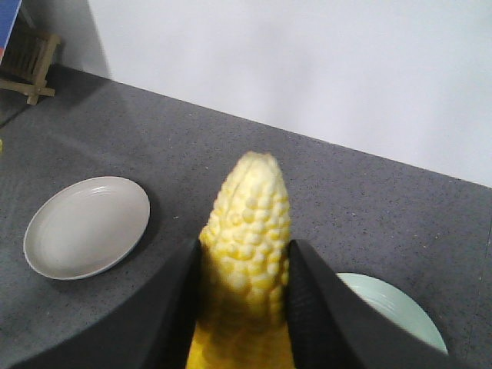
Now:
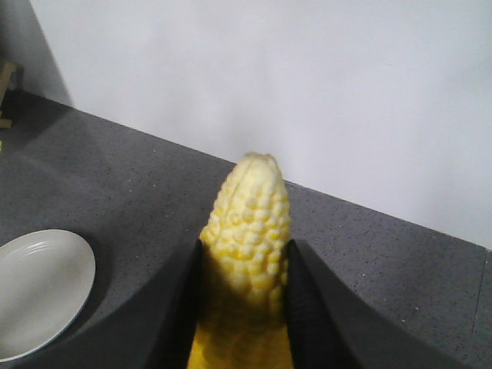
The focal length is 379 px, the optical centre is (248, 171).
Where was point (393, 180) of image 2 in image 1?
[414, 129]
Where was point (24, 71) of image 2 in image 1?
[66, 46]
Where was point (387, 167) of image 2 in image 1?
[409, 117]
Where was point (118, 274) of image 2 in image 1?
[168, 215]
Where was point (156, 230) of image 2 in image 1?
[198, 179]
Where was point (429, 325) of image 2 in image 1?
[447, 250]
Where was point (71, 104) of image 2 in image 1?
[108, 76]
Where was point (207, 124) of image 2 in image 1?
[241, 88]
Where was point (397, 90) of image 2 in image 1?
[421, 42]
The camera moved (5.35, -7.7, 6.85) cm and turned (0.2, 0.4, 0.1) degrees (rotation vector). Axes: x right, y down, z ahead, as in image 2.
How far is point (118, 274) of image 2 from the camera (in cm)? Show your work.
Same point in image 1: (168, 215)
Lens distortion: small
Corrected for the turn = (168, 215) rotated by (-0.2, -0.4, -0.1) degrees = (165, 217)
Parallax in y = 217 − 274 = -57 px
Pixels from centre = 217 − 171 = 46 px
Depth = (focal length × move down − pixels from centre × move ahead) / parallax = (379 × (-7.7) − 46 × 6.85) / (-57) = (-2918.3 − 315.1) / (-57) = -3233.4 / (-57) = 56.7 cm
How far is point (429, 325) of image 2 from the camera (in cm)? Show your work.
Same point in image 1: (447, 250)
Lens distortion: small
Corrected for the turn = (447, 250) rotated by (-0.2, -0.4, -0.1) degrees = (444, 251)
Parallax in y = 251 − 325 = -74 px
Pixels from centre = 251 − 171 = 80 px
Depth = (focal length × move down − pixels from centre × move ahead) / parallax = (379 × (-7.7) − 80 × 6.85) / (-74) = (-2918.3 − 548) / (-74) = -3466.3 / (-74) = 46.8 cm
